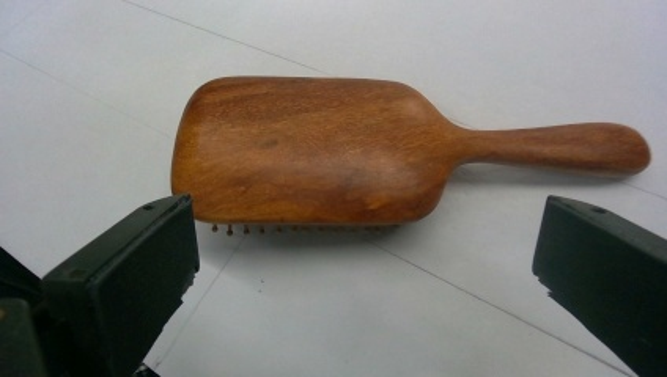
Please tell me the depth of the wooden hairbrush at pixel (315, 148) as seen from the camera. Answer in a sentence.
Answer: The depth of the wooden hairbrush at pixel (315, 148) is 158 mm.
Estimate the camera's range to the point at (504, 300). Answer in a sentence.
Answer: The z-distance from the camera to the point at (504, 300) is 166 mm.
Estimate the distance from the camera to the point at (568, 325). Answer in a sentence.
Answer: Measured from the camera, the point at (568, 325) is 158 mm away.
